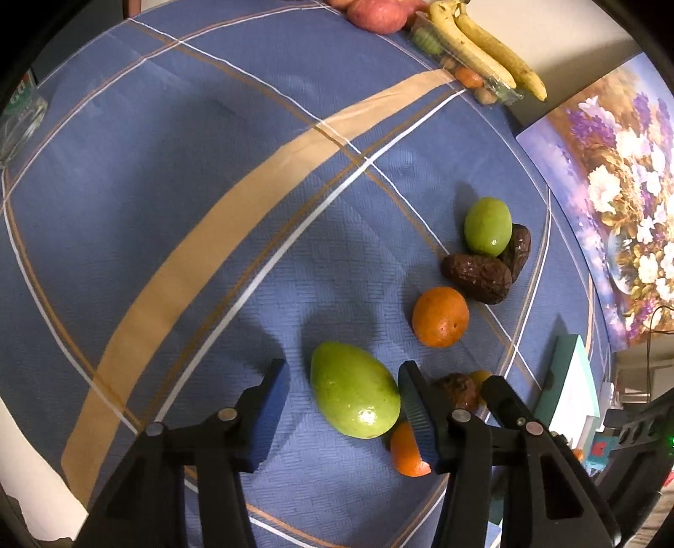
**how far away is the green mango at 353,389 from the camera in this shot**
0.105 m

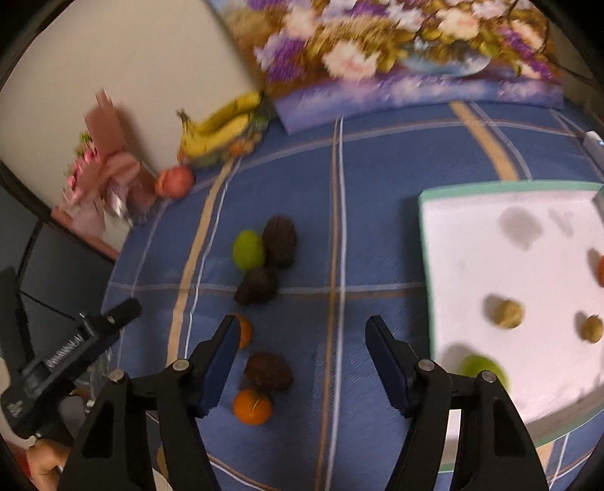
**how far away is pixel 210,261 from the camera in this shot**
0.315 m

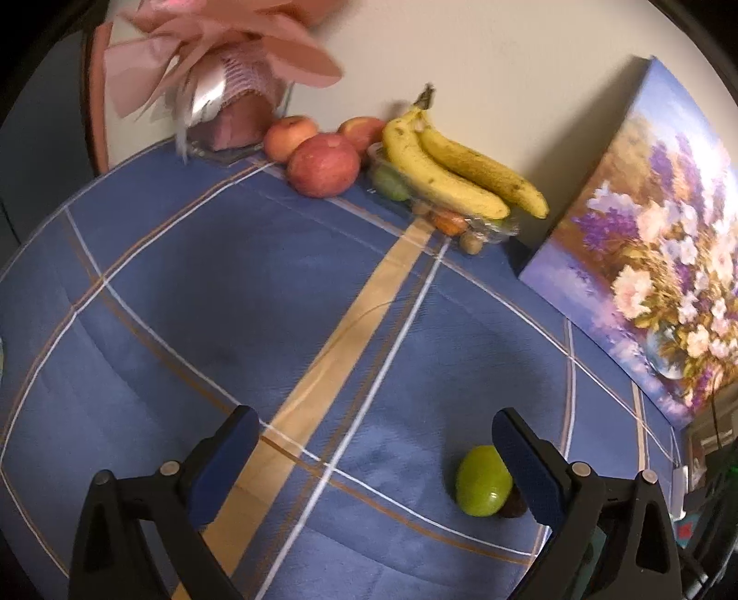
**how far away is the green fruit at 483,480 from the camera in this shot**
0.149 m

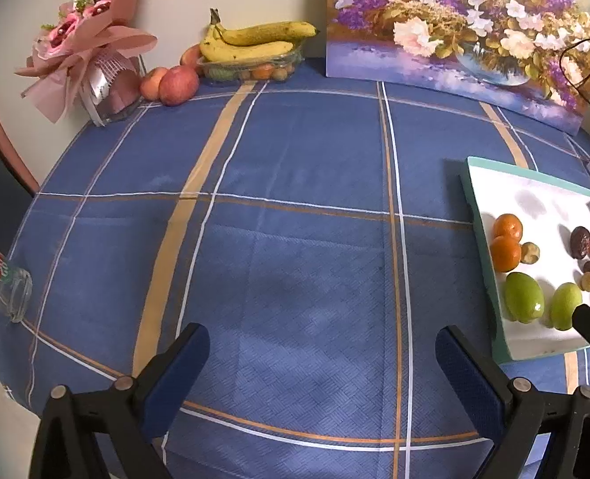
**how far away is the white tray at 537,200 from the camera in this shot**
0.258 m

